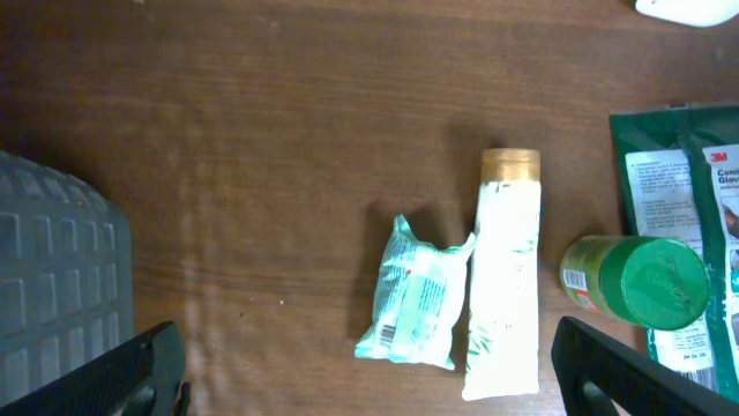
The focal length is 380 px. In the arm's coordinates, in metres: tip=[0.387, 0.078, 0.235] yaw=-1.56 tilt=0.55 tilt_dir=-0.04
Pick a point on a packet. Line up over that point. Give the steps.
Packet: at (419, 292)
Where the gripper would land: (362, 271)
Gap right in the image: about 0.048 m
Gap up in the image: about -0.015 m
Image right, in the arm's axes = (cos(yaw), sin(yaw)) = (cos(-1.56), sin(-1.56)) = (0.011, -1.000)
Image up, in the arm's axes = (-sin(yaw), cos(yaw)) = (1.000, 0.011)
Move = gap right * image right + gap up * image up = 0.048 * (0.011, -1.000) + (-0.015) * (1.000, 0.011) = (-0.014, -0.048) m
Goal = tip + move = (0.387, 0.078) + (-0.014, -0.048) = (0.373, 0.030) m
Length of the move = sqrt((-0.014)^2 + (-0.048)^2) = 0.050 m
Already lined up (within 0.02 m)? 0.050 >= 0.02, so no
